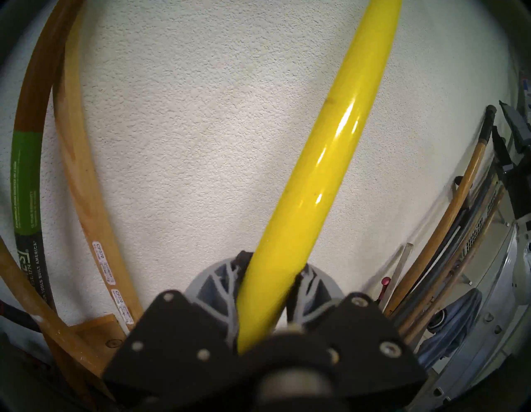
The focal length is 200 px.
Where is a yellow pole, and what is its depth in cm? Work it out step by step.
Pixel: (284, 248)
Edge pixels: (296, 164), (340, 185)
Apparent size = sqrt((340 - 296)**2 + (185 - 164)**2) = 49 px
Real size ~ 2.7 cm
Depth = focal length * real size / apparent size = 200 * 2.7 / 49 = 11.0 cm
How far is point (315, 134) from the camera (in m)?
0.111
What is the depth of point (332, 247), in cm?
43.2
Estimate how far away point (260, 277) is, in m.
0.105
